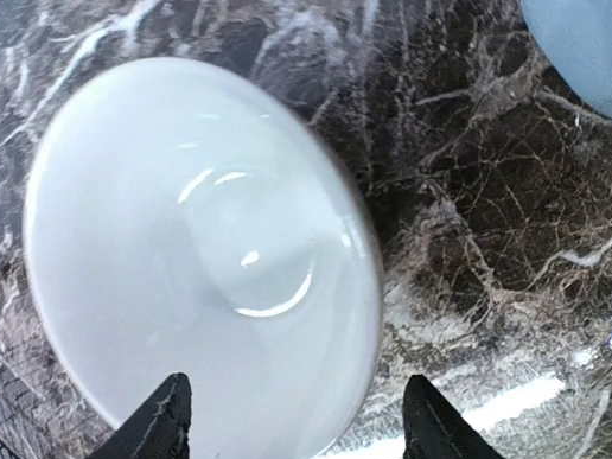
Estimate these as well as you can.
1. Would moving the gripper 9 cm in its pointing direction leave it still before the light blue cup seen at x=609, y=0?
No.
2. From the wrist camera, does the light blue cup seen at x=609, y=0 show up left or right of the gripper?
Looks like right.
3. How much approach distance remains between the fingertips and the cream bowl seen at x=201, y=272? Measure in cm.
Something like 6.0 cm.
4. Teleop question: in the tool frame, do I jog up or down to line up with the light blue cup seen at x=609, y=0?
To aim directly at the light blue cup seen at x=609, y=0, the end effector must shift, in its own frame, up.
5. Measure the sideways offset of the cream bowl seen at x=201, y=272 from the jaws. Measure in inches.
Roughly 1.5 in left for the cream bowl seen at x=201, y=272.
